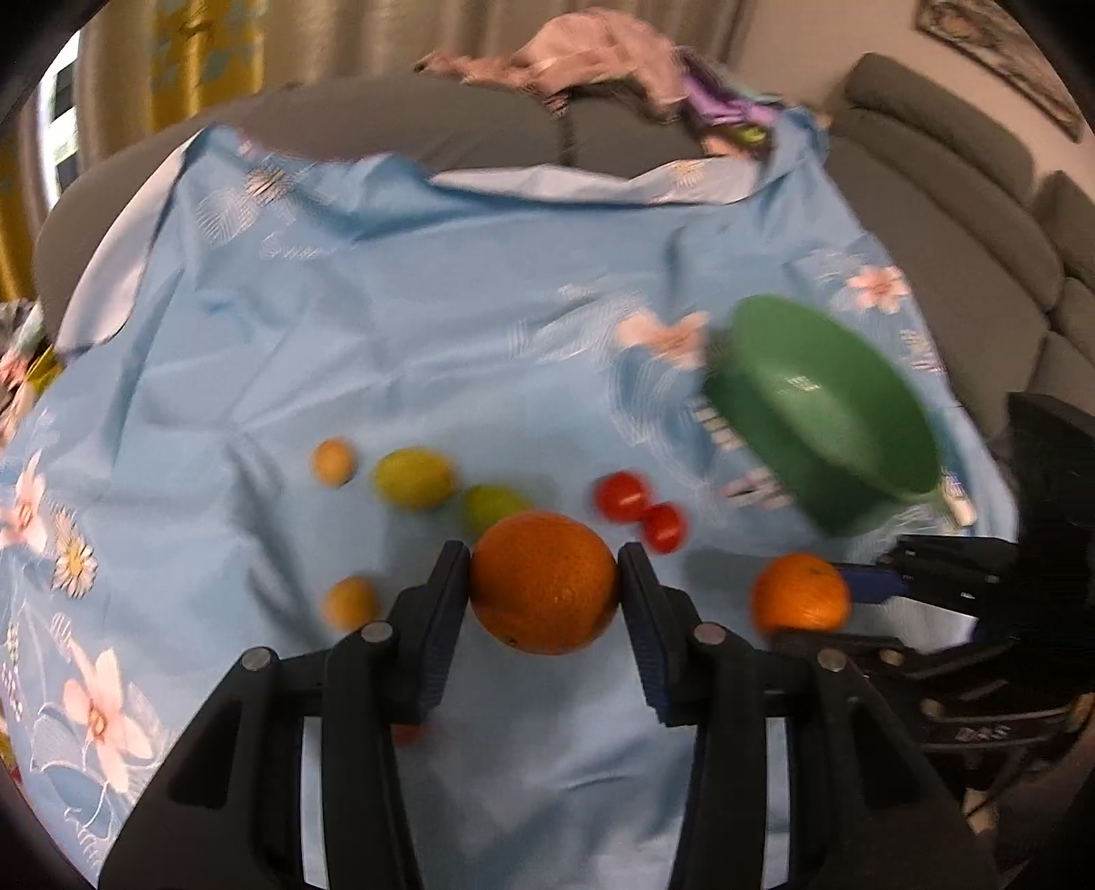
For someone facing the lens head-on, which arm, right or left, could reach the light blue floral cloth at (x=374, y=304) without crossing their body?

right

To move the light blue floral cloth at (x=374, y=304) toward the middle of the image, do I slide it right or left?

right

